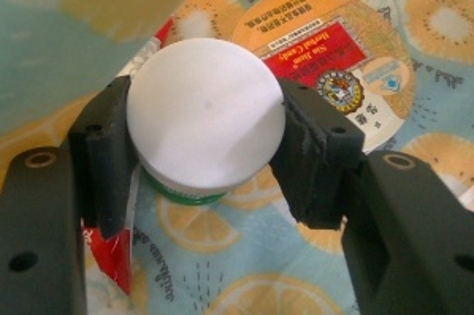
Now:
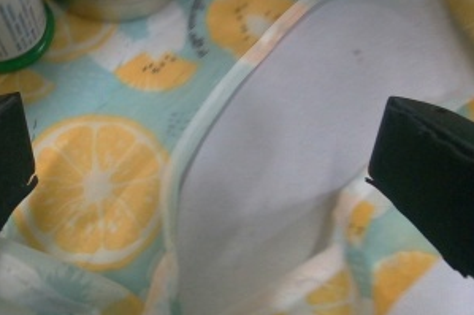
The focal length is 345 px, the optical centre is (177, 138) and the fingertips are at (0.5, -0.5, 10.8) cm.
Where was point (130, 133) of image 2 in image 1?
[315, 303]
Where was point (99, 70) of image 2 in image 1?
[282, 222]
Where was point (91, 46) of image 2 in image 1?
[275, 195]
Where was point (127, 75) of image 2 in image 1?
[309, 231]
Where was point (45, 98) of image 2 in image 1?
[231, 249]
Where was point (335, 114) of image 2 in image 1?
out of view
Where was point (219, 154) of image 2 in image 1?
out of view
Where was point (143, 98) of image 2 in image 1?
[326, 261]
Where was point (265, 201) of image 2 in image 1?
out of view
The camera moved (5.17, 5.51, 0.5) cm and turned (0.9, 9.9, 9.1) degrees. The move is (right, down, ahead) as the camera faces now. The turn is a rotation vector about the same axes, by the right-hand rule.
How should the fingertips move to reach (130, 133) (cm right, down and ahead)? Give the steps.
In image 1: (315, 303)
Lens distortion: small
Without the rotation = (315, 303) rotated by (-0.9, -9.9, -9.1) degrees = (274, 282)
Parallax in y = 282 − 133 = 149 px
Pixels from centre = 282 − 138 = 144 px
Depth = (focal length × move down − pixels from centre × move ahead) ÷ parallax = (345 × 5.51 − 144 × 0.5) ÷ 149 = (1900.95 − 72) ÷ 149 = 1828.95 ÷ 149 = 12.3 cm
Right of the camera = (x − centre x) × depth ÷ focal length = (130 − 177) × 12.3 ÷ 345 = -1.7 cm
Down from the camera = (y − centre y) × depth ÷ focal length = (133 − 138) × 12.3 ÷ 345 = -0.2 cm
Offset = (right, down, depth) − fingertips = (-1.7, -0.2, 12.3) − (0.5, -0.5, 10.8) = (-2.2, 0.3, 1.5) cm
Between the fingers? maybe
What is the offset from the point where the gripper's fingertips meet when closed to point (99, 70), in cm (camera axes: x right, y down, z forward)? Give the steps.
In image 1: (282, 222)
Lens distortion: small
Without the rotation = (282, 222) rotated by (-0.9, -9.9, -9.1) degrees = (232, 212)
Parallax in y = 212 − 70 = 142 px
Pixels from centre = 212 − 138 = 74 px
Depth = (focal length × move down − pixels from centre × move ahead) ÷ parallax = (345 × 5.51 − 74 × 0.5) ÷ 142 = (1900.95 − 37) ÷ 142 = 1863.95 ÷ 142 = 13.1 cm
Right of the camera = (x − centre x) × depth ÷ focal length = (99 − 177) × 13.1 ÷ 345 = -3.0 cm
Down from the camera = (y − centre y) × depth ÷ focal length = (70 − 138) × 13.1 ÷ 345 = -2.6 cm
Offset = (right, down, depth) − fingertips = (-3.0, -2.6, 13.1) − (0.5, -0.5, 10.8) = (-3.5, -2.1, 2.3) cm
Between the fingers? no
